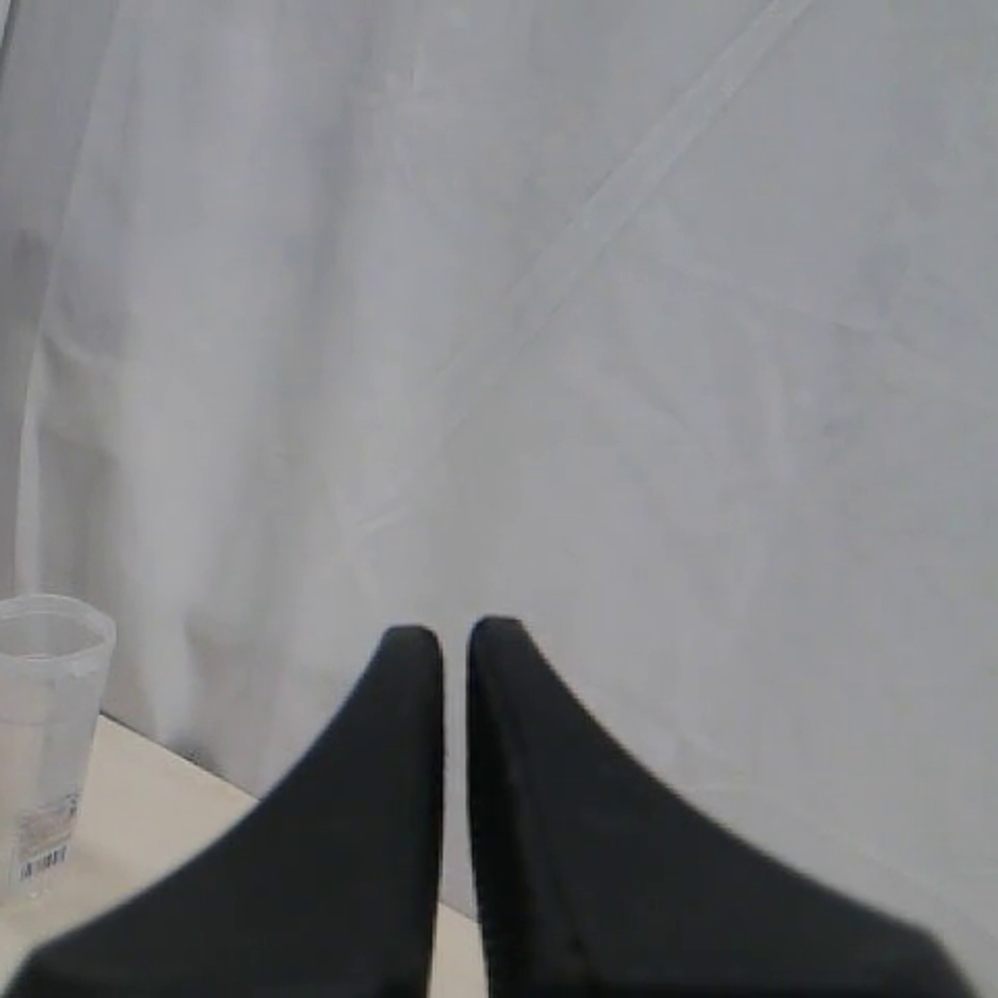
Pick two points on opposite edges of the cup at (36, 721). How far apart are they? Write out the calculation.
True span ≈ 18.1 cm
Endpoints: (32, 894), (40, 595)
Apparent span = √((40 − 32)² + (894 − 595)²) = 299 px
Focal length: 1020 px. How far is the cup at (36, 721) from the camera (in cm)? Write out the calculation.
Depth = focal length × true span / apparent span = 1020 × 18.1 / 299 = 61.7 cm
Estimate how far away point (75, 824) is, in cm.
64.7
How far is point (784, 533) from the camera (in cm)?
61.7
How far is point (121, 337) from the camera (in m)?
0.78
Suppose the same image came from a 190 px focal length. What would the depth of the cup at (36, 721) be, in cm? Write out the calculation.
Depth = focal length × true span / apparent span = 190 × 18.1 / 299 = 11.5 cm
